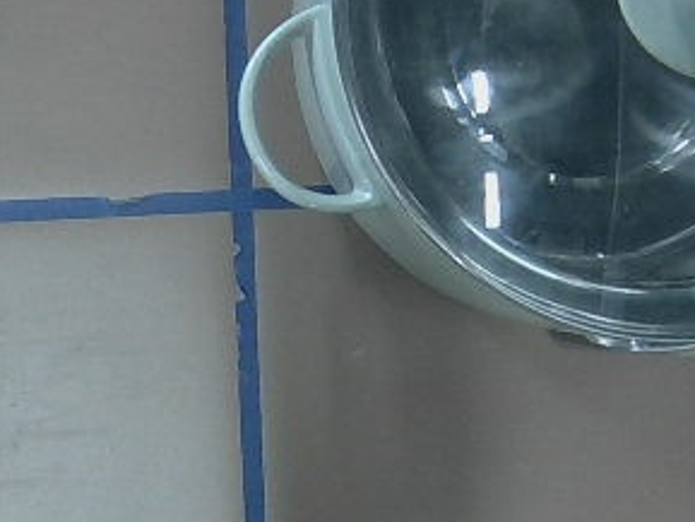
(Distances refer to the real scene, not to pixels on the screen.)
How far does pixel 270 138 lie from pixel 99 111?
0.254 ft

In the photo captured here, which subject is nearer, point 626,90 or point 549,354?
point 626,90

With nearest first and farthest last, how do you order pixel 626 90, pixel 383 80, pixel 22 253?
pixel 383 80 → pixel 626 90 → pixel 22 253

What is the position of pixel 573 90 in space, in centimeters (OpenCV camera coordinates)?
(9.0, -6.8, 46.7)

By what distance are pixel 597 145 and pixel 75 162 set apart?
0.224 m

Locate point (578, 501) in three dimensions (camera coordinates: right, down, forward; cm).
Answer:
(10.9, 11.5, 54.0)

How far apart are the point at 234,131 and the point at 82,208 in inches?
3.02

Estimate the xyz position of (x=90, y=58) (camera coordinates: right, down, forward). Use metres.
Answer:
(-0.114, -0.090, 0.500)

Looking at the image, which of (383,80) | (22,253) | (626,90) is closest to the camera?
(383,80)

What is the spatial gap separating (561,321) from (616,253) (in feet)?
0.296

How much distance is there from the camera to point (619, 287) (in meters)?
0.406

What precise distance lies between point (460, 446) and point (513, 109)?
160mm

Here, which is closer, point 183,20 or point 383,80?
point 383,80

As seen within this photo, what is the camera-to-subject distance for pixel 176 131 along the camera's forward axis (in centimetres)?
50.7

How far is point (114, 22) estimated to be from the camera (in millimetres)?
501

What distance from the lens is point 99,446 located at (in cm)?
51.1

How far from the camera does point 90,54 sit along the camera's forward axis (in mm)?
500

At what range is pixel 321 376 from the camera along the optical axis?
0.521 metres

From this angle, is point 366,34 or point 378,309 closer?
point 366,34

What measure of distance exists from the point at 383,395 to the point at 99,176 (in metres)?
0.165

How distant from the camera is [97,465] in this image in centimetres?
51.2

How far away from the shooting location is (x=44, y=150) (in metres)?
0.500

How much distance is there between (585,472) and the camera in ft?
1.770
